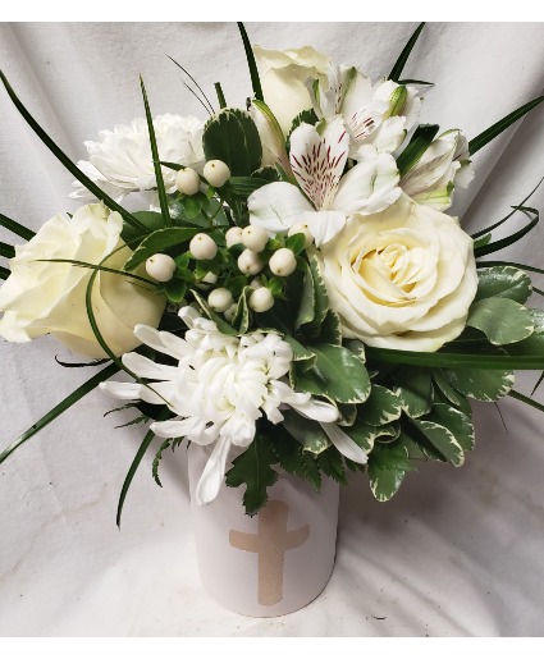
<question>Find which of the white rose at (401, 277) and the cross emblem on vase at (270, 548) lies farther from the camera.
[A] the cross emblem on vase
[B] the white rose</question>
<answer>A</answer>
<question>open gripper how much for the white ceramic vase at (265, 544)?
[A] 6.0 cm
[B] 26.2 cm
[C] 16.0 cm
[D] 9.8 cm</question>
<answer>D</answer>
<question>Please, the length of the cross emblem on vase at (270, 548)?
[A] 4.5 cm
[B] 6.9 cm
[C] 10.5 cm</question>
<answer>B</answer>
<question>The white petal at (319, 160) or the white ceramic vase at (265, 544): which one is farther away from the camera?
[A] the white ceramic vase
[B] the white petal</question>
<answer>A</answer>
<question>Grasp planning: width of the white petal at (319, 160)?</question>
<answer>2.9 cm</answer>
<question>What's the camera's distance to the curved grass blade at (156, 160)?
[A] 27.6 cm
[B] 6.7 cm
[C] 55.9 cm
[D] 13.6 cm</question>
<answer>C</answer>
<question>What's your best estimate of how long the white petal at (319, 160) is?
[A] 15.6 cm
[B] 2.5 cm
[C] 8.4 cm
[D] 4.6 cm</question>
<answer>D</answer>
